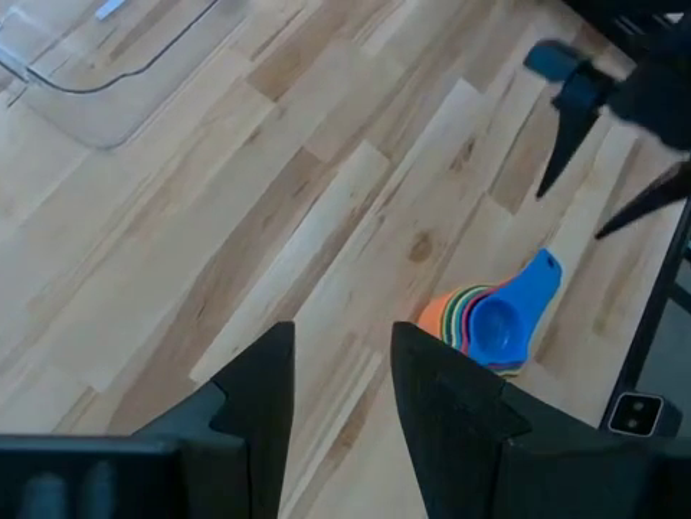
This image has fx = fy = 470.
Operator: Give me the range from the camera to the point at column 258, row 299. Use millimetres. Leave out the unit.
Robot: 400
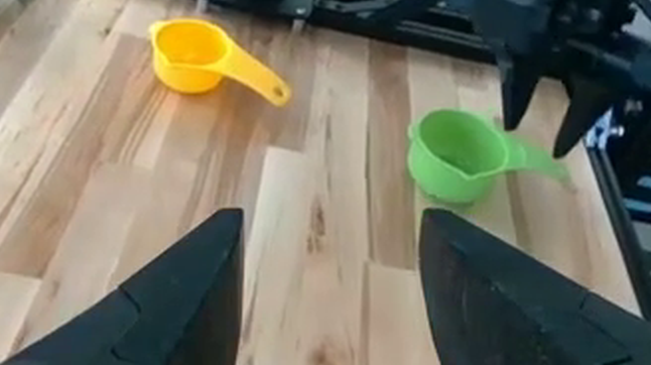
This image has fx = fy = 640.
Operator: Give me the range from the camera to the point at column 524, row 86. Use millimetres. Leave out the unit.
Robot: 462
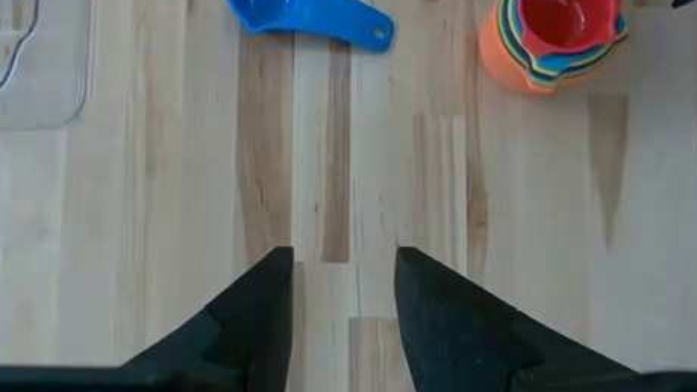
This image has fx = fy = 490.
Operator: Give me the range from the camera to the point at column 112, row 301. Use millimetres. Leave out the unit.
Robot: 359
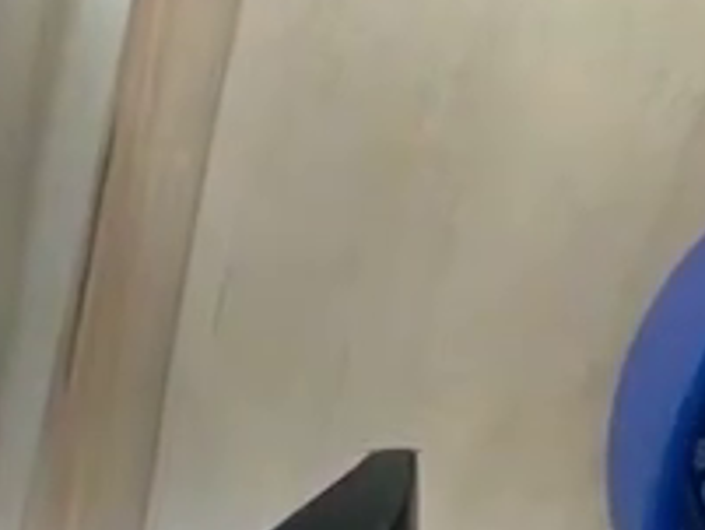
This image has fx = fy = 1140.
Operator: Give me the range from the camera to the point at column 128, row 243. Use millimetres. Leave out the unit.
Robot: 141
